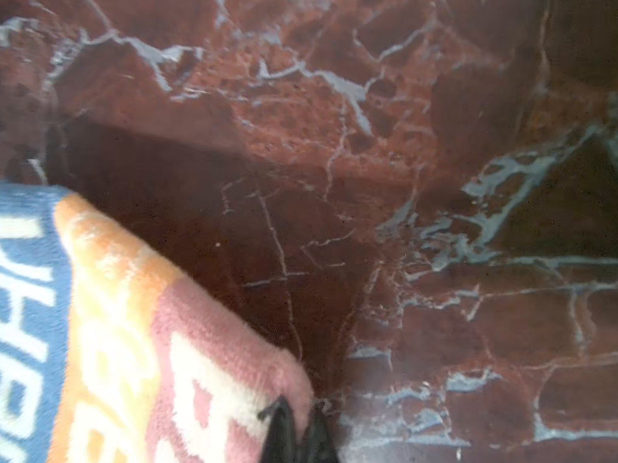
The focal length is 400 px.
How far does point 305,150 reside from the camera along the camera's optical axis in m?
0.16

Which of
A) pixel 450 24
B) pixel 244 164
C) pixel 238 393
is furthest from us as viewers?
pixel 244 164

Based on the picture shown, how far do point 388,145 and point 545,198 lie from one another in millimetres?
55

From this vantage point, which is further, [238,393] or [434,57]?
[434,57]

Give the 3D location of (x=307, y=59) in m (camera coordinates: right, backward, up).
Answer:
(-0.001, -0.153, 0.063)

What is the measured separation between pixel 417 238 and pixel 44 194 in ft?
0.46

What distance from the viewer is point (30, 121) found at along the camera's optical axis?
18.6 cm

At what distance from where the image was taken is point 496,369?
0.489 ft

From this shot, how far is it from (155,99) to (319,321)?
0.369 ft

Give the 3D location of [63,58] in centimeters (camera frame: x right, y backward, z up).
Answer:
(-11.5, -17.8, 7.6)

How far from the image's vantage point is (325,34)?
151 millimetres

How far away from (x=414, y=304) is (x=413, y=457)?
0.05m

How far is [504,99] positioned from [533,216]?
39 millimetres

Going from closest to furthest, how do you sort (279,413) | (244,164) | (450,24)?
(279,413) < (450,24) < (244,164)

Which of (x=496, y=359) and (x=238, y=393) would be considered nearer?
(x=238, y=393)

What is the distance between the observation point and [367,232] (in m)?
0.15

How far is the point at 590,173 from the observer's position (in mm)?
136

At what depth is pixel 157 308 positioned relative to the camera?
127 mm

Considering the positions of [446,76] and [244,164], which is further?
[244,164]

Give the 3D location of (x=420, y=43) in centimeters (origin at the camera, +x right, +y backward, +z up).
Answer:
(4.0, -14.4, 6.4)

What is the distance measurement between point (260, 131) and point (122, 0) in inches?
3.41

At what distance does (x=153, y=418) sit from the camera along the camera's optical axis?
6.16 inches

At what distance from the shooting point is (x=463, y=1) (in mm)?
139
